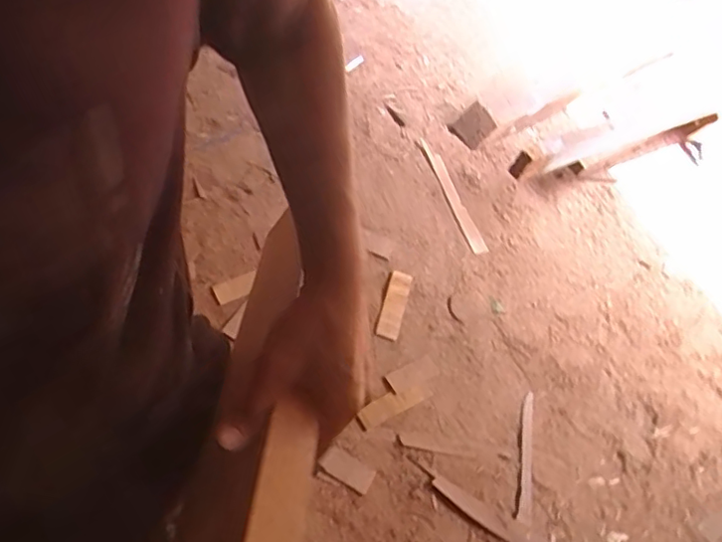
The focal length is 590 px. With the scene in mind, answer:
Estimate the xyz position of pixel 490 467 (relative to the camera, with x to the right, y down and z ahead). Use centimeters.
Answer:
(29.1, 44.1, 132.4)

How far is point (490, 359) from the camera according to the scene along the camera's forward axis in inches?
58.31

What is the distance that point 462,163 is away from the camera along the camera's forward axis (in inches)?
67.93

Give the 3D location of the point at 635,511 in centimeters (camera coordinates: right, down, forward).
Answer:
(60.4, 52.8, 129.8)

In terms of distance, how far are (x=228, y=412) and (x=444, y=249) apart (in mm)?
1283

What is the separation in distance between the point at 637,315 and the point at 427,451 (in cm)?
66.9

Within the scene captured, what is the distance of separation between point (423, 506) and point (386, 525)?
9.0 cm

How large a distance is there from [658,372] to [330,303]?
134.2 centimetres

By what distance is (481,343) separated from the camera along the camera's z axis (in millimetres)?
1491

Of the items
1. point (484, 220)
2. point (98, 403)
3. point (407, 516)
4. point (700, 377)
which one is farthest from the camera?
point (484, 220)

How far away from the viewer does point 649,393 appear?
143.3 centimetres

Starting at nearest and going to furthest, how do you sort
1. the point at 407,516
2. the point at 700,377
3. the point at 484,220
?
1. the point at 407,516
2. the point at 700,377
3. the point at 484,220

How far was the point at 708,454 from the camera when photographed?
135.4cm

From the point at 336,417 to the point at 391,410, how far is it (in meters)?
1.00

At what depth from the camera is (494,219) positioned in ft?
5.50

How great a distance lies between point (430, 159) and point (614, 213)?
21.45 inches

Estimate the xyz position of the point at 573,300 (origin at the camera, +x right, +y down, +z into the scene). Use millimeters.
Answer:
(565, 80, 1589)

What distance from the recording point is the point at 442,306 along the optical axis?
152.7cm

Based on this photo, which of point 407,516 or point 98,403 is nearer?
point 98,403

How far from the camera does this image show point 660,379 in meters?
1.47

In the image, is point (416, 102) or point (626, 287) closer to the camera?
point (626, 287)

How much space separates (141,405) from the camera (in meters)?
0.33
